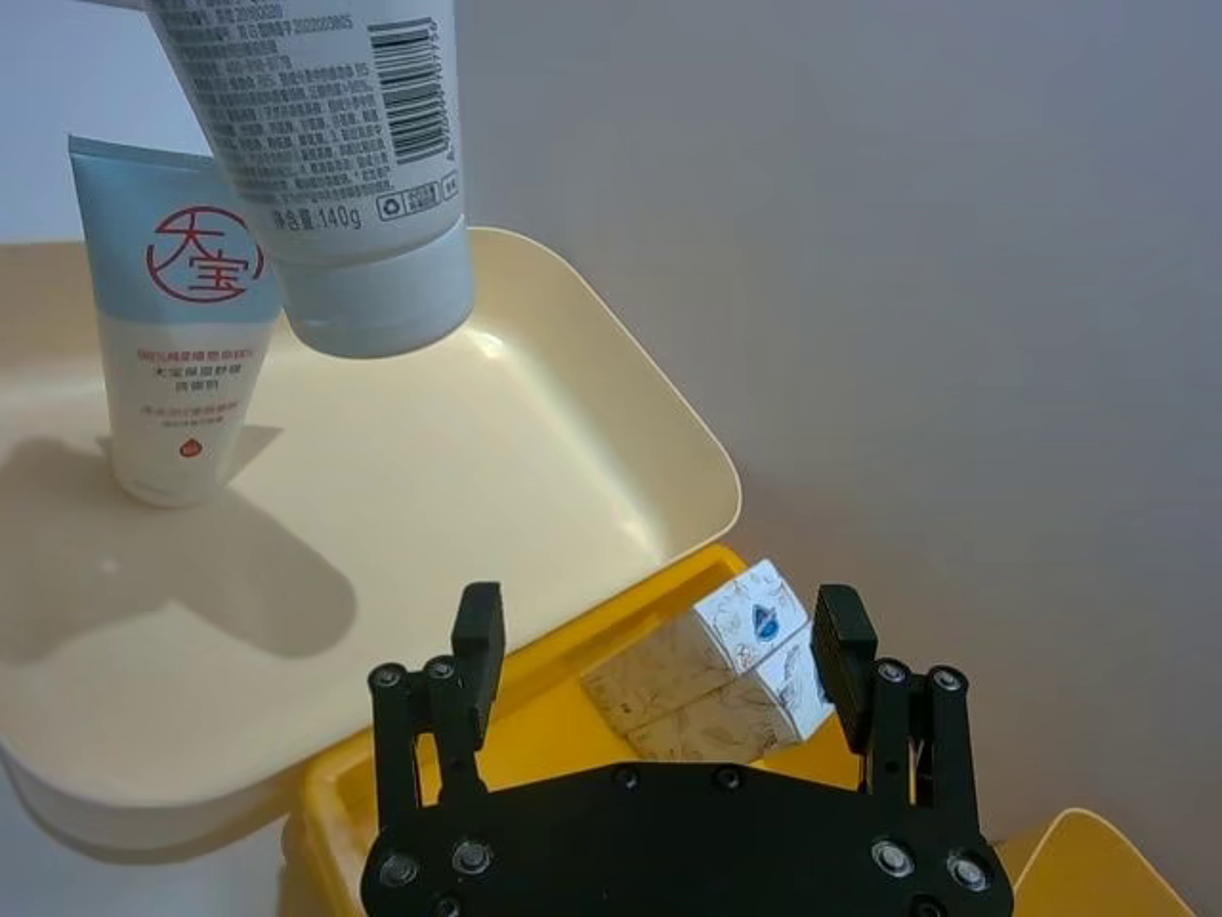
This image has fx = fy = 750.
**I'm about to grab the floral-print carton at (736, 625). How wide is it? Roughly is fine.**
It's about 34 mm across.

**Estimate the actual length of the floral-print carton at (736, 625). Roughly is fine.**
around 111 mm

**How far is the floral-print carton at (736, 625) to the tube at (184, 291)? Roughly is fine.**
Around 251 mm, point to point.

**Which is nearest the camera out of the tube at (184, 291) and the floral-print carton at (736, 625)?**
The tube, it seems.

